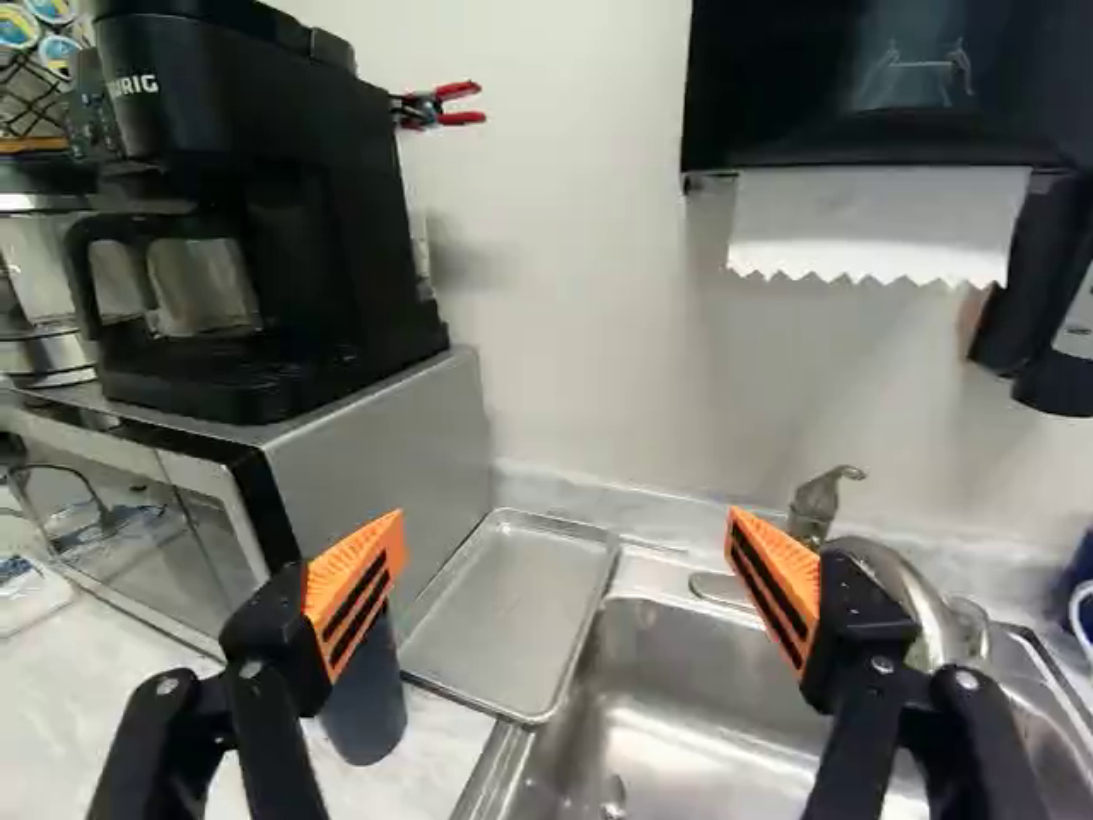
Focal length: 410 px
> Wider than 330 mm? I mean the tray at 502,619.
no
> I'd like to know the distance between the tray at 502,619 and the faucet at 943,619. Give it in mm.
From the tray at 502,619 to the faucet at 943,619 it is 447 mm.
